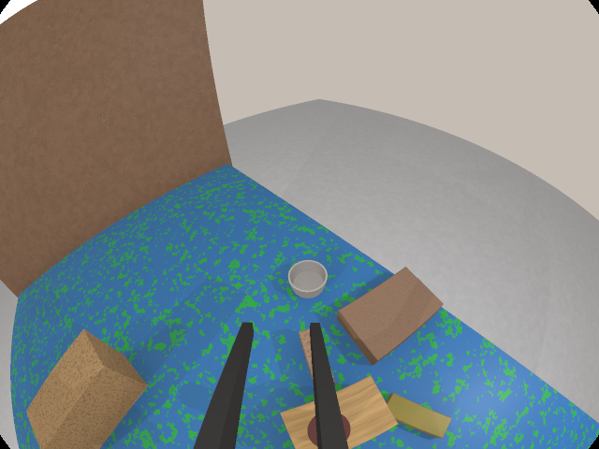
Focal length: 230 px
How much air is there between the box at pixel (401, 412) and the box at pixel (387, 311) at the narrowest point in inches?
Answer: 1.5 inches
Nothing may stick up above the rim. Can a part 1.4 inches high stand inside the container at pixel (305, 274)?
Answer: no
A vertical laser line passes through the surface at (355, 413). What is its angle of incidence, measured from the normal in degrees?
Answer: 0°
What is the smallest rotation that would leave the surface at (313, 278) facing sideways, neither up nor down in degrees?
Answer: 89°
